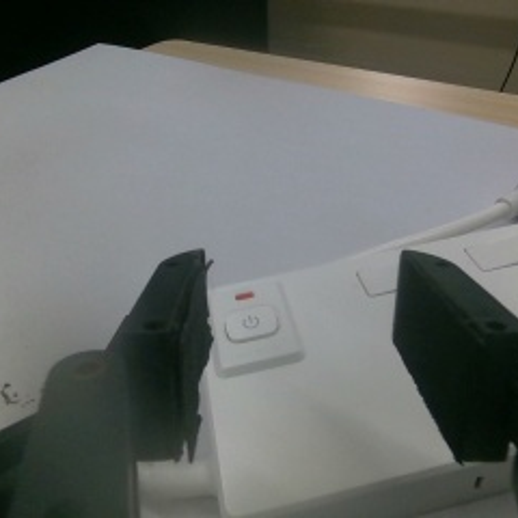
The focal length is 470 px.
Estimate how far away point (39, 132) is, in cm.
36.6
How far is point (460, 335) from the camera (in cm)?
7.5
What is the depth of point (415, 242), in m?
0.20
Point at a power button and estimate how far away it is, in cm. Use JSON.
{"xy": [253, 324], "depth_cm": 16.0}
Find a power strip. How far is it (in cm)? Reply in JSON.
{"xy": [333, 450], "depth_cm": 12.6}
